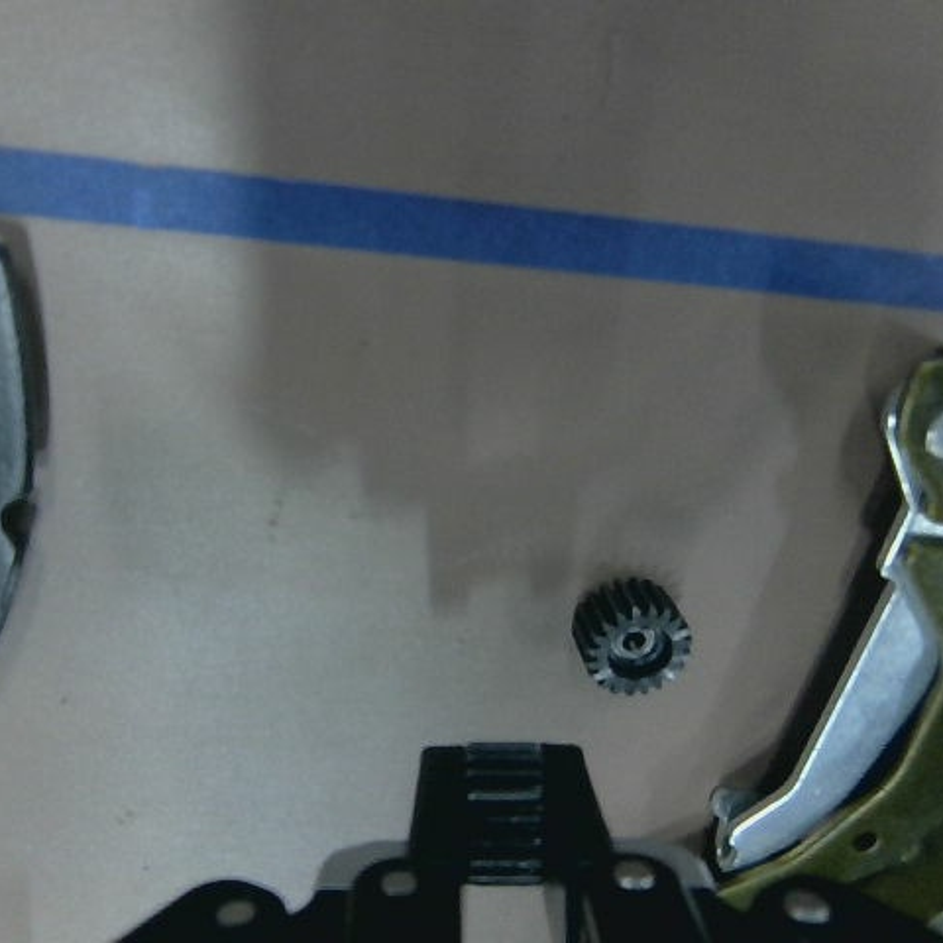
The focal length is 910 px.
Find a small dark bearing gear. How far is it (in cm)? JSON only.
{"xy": [631, 633], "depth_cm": 17.8}
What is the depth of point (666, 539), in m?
0.177
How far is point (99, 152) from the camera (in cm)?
13.4
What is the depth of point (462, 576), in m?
0.175
